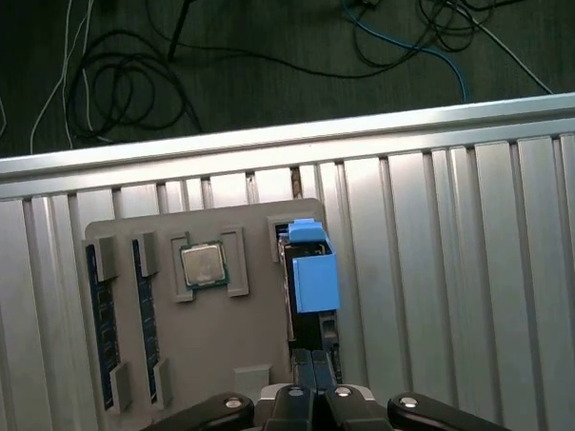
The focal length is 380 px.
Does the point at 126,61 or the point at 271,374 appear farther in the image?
the point at 126,61

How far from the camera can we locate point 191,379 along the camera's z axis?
0.329 meters

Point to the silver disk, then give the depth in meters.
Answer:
(312, 274), 0.176 meters

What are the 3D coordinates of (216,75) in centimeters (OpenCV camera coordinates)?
(-22.3, -44.1, 119.2)

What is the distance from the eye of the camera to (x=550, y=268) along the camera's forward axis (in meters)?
0.339

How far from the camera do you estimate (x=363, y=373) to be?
337 mm

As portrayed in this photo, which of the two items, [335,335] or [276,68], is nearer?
[335,335]

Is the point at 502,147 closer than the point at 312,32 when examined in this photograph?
Yes

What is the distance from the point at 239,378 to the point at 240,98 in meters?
1.013

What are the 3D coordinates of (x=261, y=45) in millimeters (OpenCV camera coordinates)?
(-82, -538, 1192)

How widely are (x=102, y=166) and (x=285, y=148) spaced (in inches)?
6.46

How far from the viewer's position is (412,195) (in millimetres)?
339

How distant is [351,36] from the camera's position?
1.192 meters

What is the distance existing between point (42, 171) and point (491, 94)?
1.272 meters

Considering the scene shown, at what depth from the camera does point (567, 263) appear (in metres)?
0.339

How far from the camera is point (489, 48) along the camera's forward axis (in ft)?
3.906

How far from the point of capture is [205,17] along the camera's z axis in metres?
1.192

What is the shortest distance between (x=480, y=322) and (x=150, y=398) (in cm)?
29.4

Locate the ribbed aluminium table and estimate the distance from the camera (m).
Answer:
[463, 274], 0.338 m

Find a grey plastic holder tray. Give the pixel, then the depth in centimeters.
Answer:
[224, 341], 32.8 centimeters
